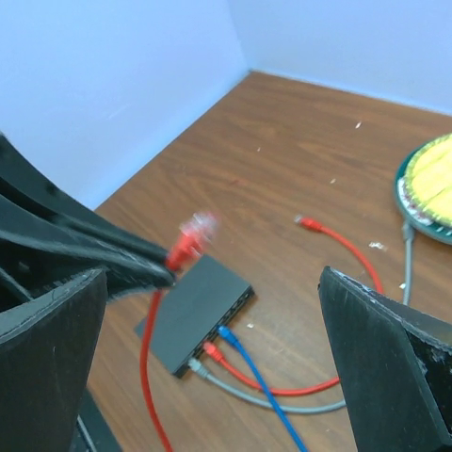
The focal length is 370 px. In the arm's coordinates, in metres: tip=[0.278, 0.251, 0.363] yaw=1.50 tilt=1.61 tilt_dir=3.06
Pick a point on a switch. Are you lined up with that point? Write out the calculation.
Switch: at (193, 315)
Spot straight below the gripper: (329, 451)
Gap right in the picture ≈ -0.150 m
Gap up in the picture ≈ 0.173 m
Picture right, in the arm's axes = (cos(yaw), sin(yaw)) = (cos(1.50), sin(1.50)) = (0.071, 0.997)
Picture up, in the arm's axes = (-sin(yaw), cos(yaw)) = (-0.997, 0.071)
Move = gap right × picture right + gap up × picture up = -0.150 × (0.071, 0.997) + 0.173 × (-0.997, 0.071) = (-0.183, -0.137) m
Target = tip + move = (0.278, 0.251) + (-0.183, -0.137) = (0.095, 0.114) m
Distance to move = √((-0.183)² + (-0.137)²) = 0.229 m
Lined up (within 0.02 m)? 0.229 ≥ 0.02, so no
